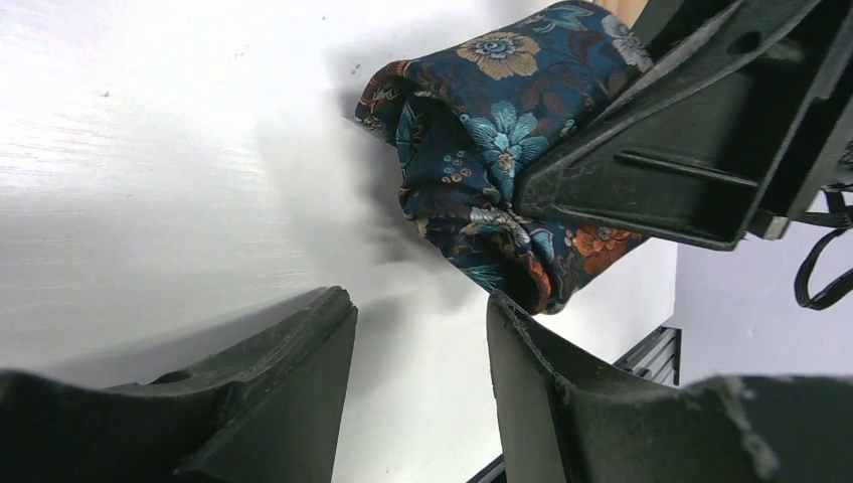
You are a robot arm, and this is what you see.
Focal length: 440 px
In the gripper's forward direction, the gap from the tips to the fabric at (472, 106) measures 1 inch.
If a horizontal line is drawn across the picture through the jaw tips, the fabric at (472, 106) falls above it.
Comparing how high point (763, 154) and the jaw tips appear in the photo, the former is higher.
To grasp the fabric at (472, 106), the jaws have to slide right.
